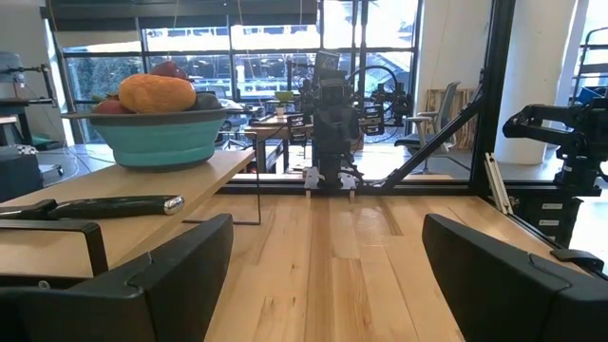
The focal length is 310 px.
Operator here: in the gripper camera, should I jog up or down to aim at the yellow fruit?
Up
Sideways move to line up with the yellow fruit, please.
Left by 19.7 centimeters
After going 72 centimeters forward, am I still short of the yellow fruit?
No
